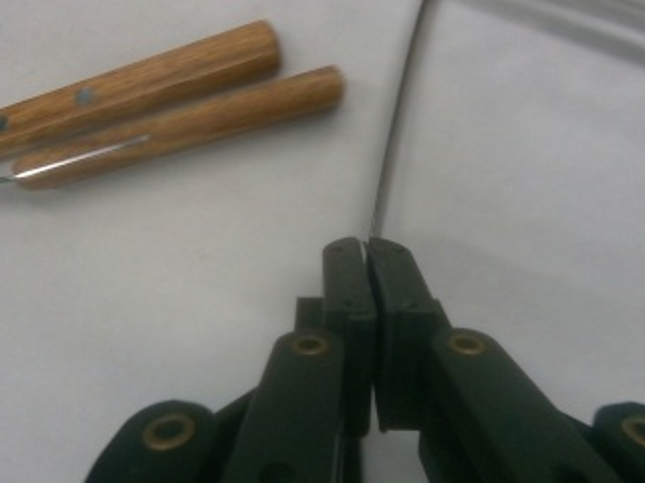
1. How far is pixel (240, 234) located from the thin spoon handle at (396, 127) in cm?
The 3D distance between pixel (240, 234) and the thin spoon handle at (396, 127) comes to 5.8 cm.
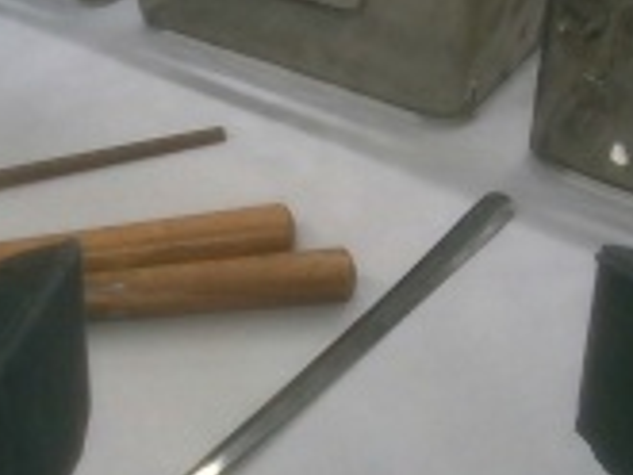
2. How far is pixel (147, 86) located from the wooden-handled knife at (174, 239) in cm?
The 3D distance between pixel (147, 86) and the wooden-handled knife at (174, 239) comes to 10.2 cm.
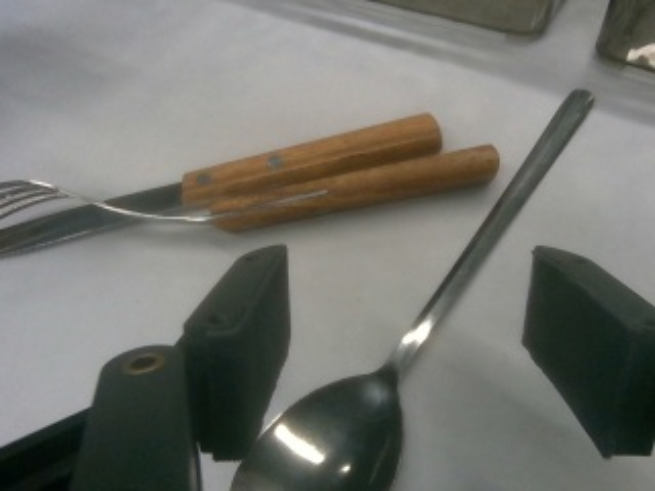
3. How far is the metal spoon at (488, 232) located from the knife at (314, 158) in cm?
The 3D distance between the metal spoon at (488, 232) and the knife at (314, 158) comes to 6.7 cm.
